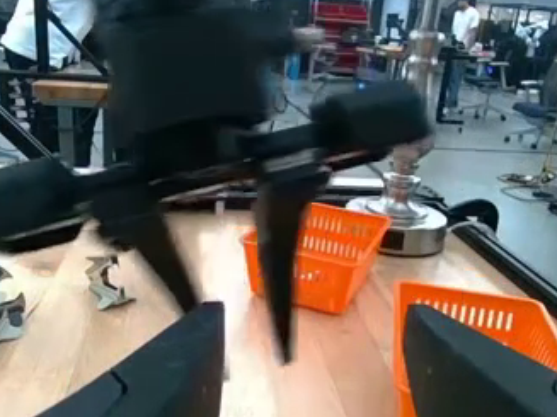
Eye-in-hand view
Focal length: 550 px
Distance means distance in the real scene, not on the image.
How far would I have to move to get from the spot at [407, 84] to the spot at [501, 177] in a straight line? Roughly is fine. roughly 386 centimetres
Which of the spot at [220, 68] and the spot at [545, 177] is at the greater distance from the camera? the spot at [545, 177]
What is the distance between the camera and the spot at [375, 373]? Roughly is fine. roughly 41 centimetres
